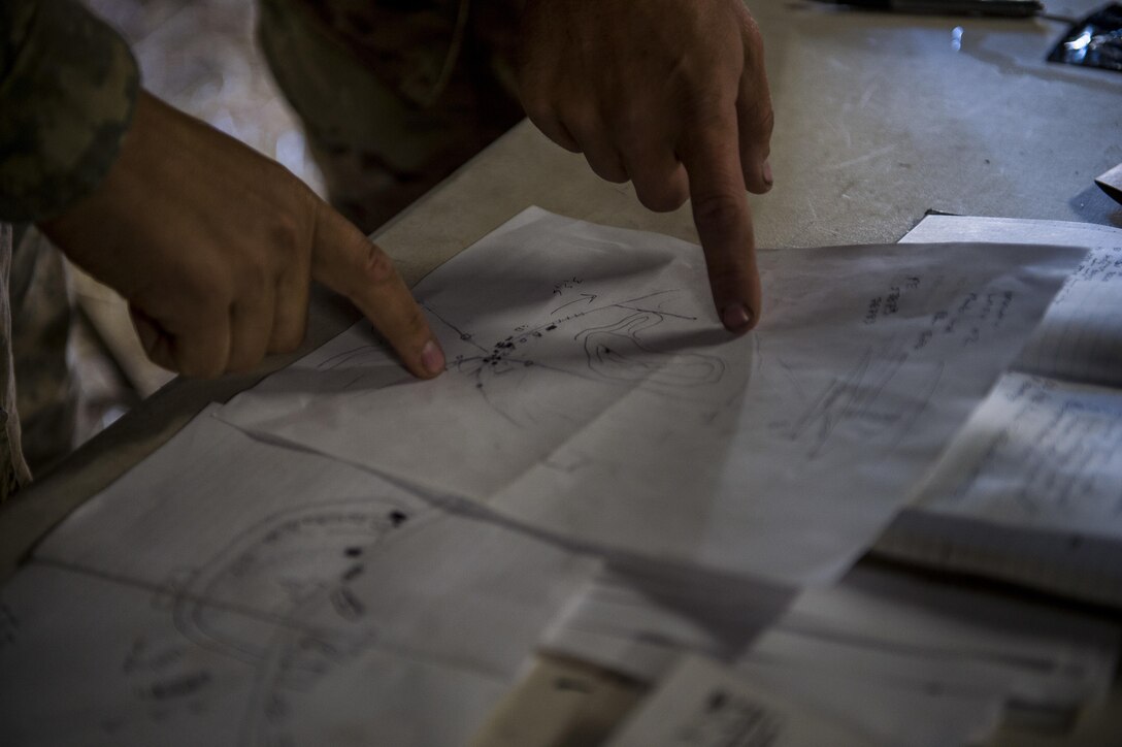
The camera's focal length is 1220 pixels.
How far would I have to move to get from pixel x=502, y=421 to the handwritten note at x=671, y=391 in a straight line?
1. 39 mm 2. 66 mm
Answer:
2. 66 mm
How far would I have to move to get from pixel x=233, y=562 to pixel x=618, y=397 in a straight line?
1. 65 mm 2. 42 mm 3. 156 mm 4. 100 mm
Answer:
3. 156 mm
Depth of the handwritten note at x=671, y=391 from the viewer?
1. 474 mm 2. 222 mm 3. 2152 mm 4. 1010 mm
Answer:
1. 474 mm
Let me know whether pixel x=233, y=562 is farther from the camera than 300 mm.
1. Yes 2. No
Answer:
1. Yes
Quick one: depth of pixel x=618, y=397?
1. 474 mm 2. 90 mm 3. 272 mm 4. 156 mm
Answer:
1. 474 mm
